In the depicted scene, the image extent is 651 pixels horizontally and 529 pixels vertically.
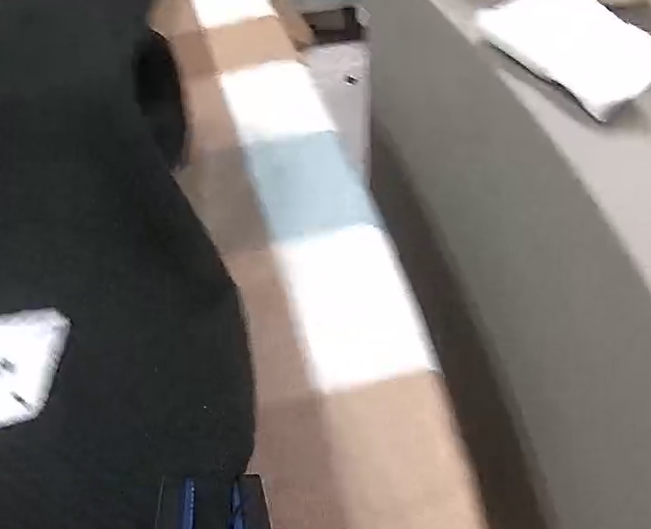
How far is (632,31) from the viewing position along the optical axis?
8.80 inches

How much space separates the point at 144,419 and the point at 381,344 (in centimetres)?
8.9

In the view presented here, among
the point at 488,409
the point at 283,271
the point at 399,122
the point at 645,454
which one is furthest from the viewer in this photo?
the point at 399,122

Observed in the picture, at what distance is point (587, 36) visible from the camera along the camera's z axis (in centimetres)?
22.4

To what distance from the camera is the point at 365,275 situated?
0.773ft

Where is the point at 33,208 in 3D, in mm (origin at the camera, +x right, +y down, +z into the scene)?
(-127, -28, 239)

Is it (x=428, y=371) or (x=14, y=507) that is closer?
(x=14, y=507)

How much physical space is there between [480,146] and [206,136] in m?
0.14

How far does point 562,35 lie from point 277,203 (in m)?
0.15

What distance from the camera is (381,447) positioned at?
0.19 metres

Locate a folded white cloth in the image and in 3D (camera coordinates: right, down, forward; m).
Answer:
(577, 46), at (0.108, -0.092, 0.222)

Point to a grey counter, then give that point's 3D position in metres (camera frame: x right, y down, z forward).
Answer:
(616, 264), at (0.098, -0.003, 0.181)

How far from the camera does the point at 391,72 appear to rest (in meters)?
0.37

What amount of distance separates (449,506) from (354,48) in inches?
47.52

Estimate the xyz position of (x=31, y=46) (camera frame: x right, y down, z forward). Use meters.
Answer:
(-0.185, -0.152, 0.341)

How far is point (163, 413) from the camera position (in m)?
0.17

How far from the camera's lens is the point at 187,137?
29.0cm

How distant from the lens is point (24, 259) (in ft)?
0.72

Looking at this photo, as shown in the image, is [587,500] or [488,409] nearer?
[587,500]

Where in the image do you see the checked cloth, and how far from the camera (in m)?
(336, 283), 0.233 m
